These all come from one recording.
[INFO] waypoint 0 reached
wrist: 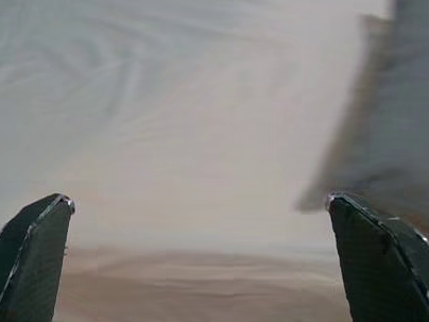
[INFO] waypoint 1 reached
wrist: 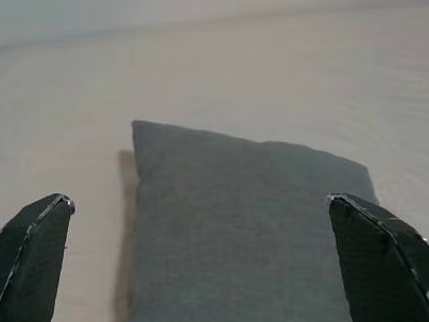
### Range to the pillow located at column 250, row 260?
around 0.356 meters

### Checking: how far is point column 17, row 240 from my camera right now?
around 0.079 meters

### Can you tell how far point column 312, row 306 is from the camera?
around 0.339 meters

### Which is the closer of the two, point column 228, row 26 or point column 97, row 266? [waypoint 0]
point column 97, row 266

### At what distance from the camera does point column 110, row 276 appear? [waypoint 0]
around 0.493 meters

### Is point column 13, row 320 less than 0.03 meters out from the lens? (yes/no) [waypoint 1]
no

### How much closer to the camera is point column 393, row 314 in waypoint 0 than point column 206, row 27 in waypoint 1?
0.770 meters

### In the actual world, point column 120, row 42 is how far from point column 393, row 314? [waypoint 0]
around 0.778 meters

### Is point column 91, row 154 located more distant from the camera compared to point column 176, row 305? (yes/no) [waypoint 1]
yes

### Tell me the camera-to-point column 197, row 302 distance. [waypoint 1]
around 0.326 meters

